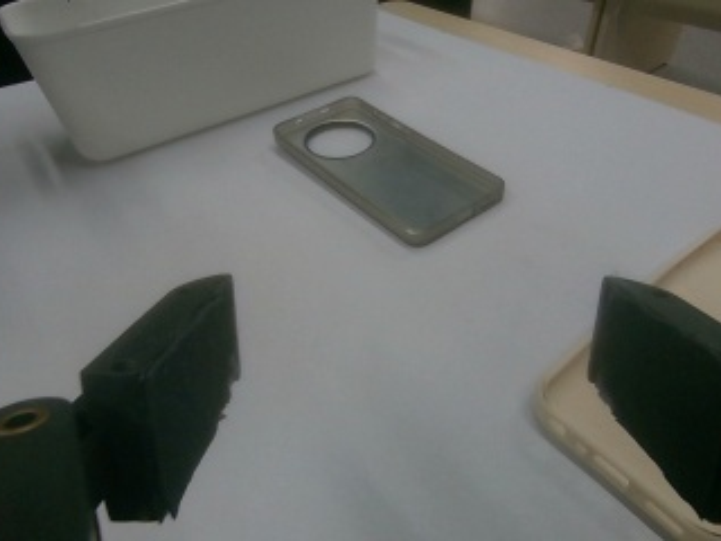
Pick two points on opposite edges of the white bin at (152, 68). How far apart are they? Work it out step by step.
Real size ≈ 23.2 cm
Opposite edges: (37, 80), (345, 80)
Size in the image = 345 - 37 = 308 px
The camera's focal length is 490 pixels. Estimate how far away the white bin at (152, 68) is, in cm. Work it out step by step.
Distance from the camera = focal length * real size / size in the image = 490 * 23.2 / 308 = 36.9 cm
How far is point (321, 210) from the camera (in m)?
0.309
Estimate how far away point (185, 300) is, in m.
0.083
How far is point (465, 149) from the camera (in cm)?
35.3
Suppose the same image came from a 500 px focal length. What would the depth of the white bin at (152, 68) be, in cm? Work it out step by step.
Distance from the camera = focal length * real size / size in the image = 500 * 23.2 / 308 = 37.7 cm
